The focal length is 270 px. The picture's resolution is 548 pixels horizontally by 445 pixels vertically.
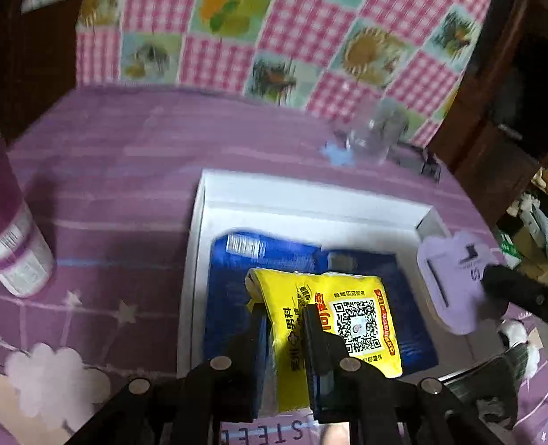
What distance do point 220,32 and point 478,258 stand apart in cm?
46.0

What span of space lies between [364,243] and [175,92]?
1.386 feet

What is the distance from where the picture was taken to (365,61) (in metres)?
0.389

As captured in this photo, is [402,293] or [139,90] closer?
[402,293]

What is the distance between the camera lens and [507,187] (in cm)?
61.6

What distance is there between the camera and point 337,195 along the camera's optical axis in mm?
267

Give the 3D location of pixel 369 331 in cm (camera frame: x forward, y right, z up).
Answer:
(13.1, 5.2, -5.9)

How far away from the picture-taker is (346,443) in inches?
5.06

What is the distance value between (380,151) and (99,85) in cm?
54.0

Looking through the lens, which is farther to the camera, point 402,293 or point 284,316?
point 402,293

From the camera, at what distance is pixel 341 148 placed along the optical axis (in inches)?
16.44

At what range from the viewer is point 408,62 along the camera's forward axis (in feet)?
1.222

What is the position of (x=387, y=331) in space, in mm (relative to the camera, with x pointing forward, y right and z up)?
(134, 64, -62)

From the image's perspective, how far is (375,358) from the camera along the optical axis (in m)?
0.121

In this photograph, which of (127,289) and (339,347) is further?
(127,289)

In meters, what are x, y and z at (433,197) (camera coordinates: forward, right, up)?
(0.394, 0.267, 0.047)

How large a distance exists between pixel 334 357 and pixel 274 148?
1.068ft

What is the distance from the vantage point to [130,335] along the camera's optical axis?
0.517ft

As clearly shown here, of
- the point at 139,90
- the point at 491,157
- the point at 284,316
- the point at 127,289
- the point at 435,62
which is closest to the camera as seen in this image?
the point at 284,316

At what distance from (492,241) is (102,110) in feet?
2.334

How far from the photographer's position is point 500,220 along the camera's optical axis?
861 millimetres

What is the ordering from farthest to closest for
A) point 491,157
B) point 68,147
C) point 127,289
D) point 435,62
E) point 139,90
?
1. point 491,157
2. point 139,90
3. point 435,62
4. point 68,147
5. point 127,289

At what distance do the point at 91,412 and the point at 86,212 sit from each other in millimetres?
184
